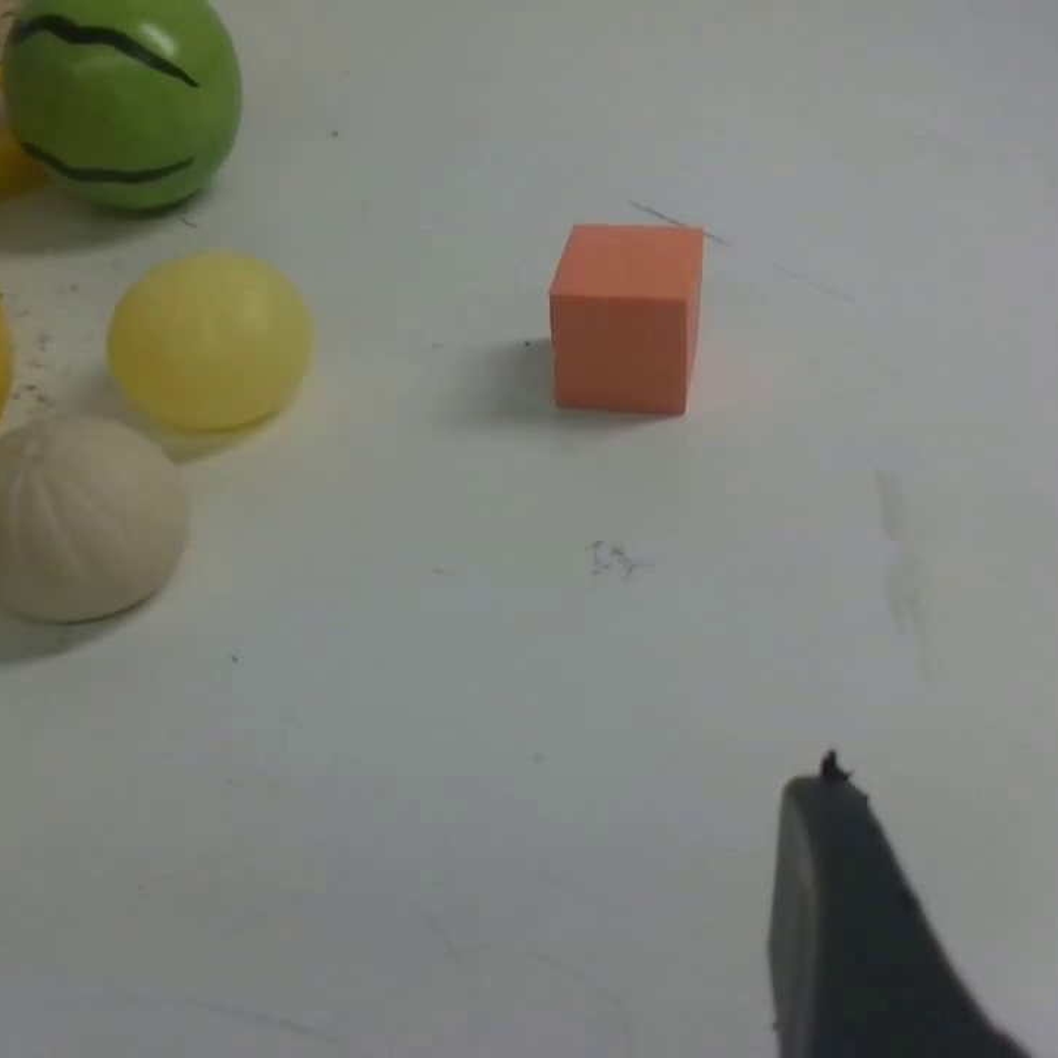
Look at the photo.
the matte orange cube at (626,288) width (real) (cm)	3.6
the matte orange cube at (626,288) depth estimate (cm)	32.8
